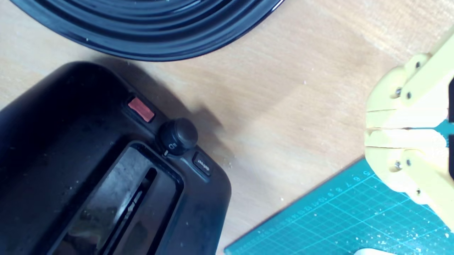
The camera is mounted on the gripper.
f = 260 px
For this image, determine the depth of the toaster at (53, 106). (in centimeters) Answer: Approx. 21.5 cm
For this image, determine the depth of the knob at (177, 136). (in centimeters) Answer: Approx. 26.5 cm
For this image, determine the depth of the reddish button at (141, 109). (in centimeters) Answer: Approx. 26.7 cm
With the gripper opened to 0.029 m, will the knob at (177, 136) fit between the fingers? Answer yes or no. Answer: No
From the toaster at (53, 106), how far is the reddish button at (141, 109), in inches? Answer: Approx. 3.0 in
